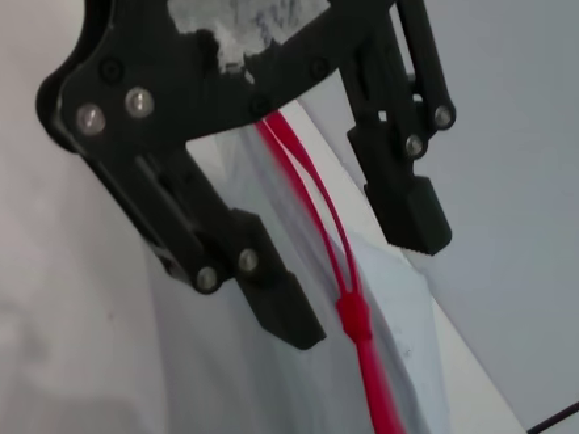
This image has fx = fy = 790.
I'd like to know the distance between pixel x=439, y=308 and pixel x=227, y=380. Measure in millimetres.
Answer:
roughly 175 mm
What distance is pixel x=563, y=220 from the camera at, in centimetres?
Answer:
roughly 41.5 cm
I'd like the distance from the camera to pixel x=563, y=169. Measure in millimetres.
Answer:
roughly 412 mm
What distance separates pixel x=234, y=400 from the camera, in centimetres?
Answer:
roughly 31.8 cm
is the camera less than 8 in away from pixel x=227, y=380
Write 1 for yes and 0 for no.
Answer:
0
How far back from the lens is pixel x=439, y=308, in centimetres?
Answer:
roughly 45.7 cm
